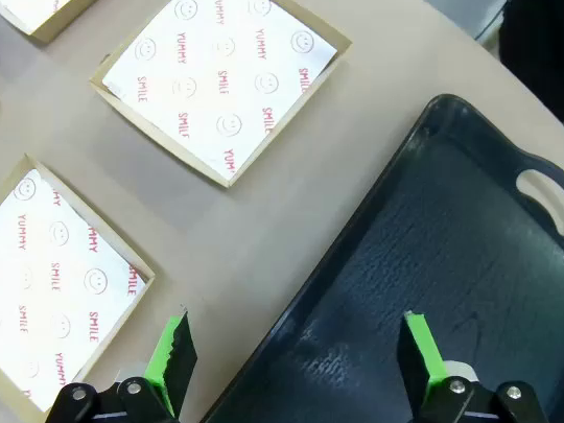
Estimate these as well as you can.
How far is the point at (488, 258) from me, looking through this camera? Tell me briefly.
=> Close to 26.5cm.
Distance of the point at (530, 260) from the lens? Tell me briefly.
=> 27.1cm, roughly.
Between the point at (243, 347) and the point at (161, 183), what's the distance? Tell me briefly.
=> About 12.5cm apart.
